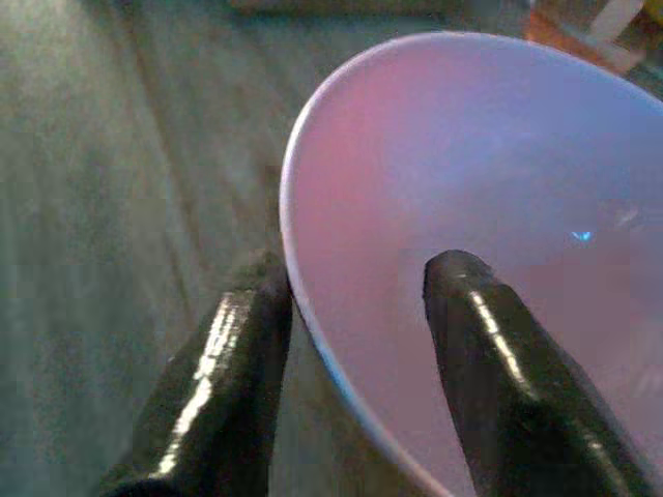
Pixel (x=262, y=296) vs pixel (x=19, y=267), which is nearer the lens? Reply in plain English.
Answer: In the depth comparison of pixel (x=262, y=296) and pixel (x=19, y=267), the closer one is pixel (x=262, y=296).
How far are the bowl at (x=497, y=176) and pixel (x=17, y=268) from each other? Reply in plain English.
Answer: The bowl at (x=497, y=176) and pixel (x=17, y=268) sit about 158 millimeters from each other.
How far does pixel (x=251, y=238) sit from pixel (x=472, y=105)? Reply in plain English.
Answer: Taking depth into account, pixel (x=472, y=105) and pixel (x=251, y=238) are 88 millimeters apart.
